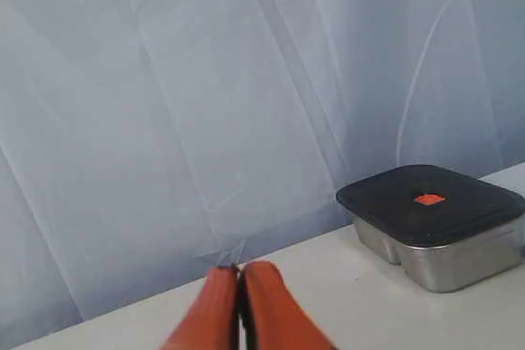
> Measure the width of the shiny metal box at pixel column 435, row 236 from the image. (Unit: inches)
roughly 9.4 inches
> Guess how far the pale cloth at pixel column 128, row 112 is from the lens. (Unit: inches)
roughly 26.7 inches
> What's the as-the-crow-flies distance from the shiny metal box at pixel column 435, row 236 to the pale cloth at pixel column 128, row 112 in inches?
roughly 17.6 inches
